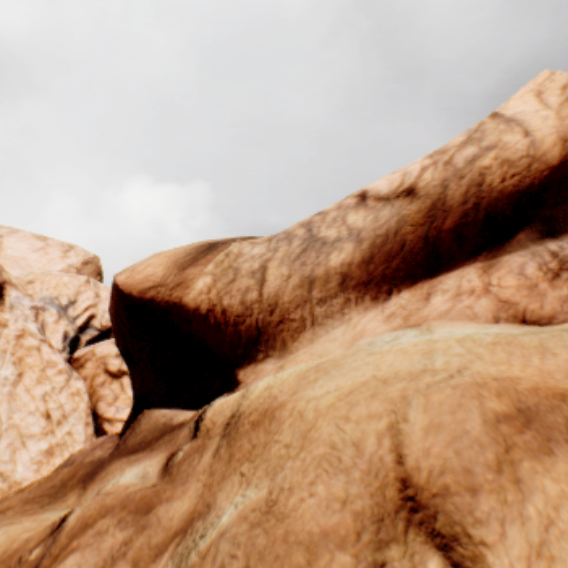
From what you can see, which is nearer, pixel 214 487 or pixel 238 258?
pixel 214 487

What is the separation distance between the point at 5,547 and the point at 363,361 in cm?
348

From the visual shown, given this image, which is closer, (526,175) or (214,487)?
(214,487)

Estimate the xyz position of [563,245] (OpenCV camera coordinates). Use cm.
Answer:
(267, -45, 559)

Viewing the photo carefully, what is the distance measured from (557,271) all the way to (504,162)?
3.79ft

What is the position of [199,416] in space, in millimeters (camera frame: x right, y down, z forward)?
(-900, 1303, 5470)

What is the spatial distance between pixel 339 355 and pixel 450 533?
1.93 meters

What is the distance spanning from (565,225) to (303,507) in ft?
13.1

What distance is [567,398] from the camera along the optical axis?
393 cm

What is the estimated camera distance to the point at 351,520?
3.39 m

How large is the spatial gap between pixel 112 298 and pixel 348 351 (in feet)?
14.5

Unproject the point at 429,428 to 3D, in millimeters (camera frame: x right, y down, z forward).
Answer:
(880, 870, 3688)

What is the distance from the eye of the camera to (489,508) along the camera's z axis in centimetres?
331

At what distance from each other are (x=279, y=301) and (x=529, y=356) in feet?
8.02

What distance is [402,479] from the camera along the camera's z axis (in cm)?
353

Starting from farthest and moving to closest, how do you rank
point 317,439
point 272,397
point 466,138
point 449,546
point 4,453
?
point 4,453 > point 466,138 > point 272,397 > point 317,439 > point 449,546

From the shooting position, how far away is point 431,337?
502 centimetres

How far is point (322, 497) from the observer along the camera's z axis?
11.4ft

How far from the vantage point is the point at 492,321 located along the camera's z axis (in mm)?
5384

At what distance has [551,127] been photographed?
5.57 m

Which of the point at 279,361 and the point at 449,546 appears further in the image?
the point at 279,361

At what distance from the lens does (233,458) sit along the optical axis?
446 cm

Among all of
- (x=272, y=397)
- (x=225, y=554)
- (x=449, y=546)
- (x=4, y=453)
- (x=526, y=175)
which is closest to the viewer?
(x=449, y=546)
